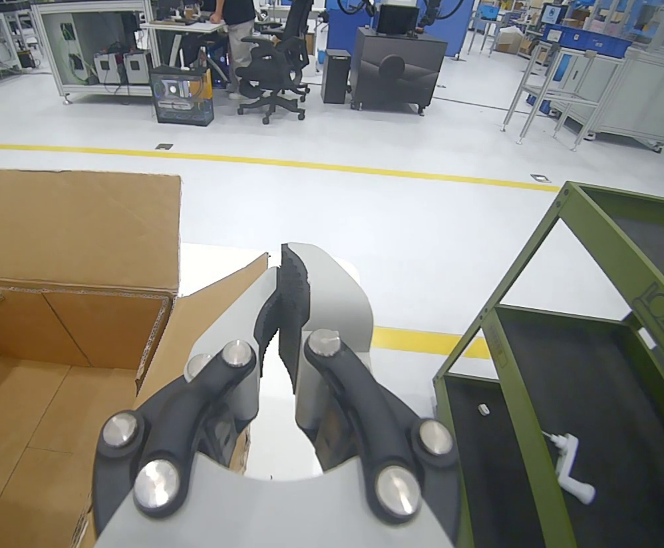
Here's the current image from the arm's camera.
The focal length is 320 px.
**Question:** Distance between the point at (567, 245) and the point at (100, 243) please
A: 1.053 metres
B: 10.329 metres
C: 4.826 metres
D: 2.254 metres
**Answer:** D: 2.254 metres

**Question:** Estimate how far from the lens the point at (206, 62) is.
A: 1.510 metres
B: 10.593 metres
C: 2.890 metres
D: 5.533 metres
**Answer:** C: 2.890 metres

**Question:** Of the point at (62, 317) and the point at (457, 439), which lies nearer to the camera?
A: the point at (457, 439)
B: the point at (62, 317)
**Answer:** B: the point at (62, 317)

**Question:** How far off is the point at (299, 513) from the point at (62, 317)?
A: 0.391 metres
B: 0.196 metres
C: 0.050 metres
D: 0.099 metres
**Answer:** A: 0.391 metres

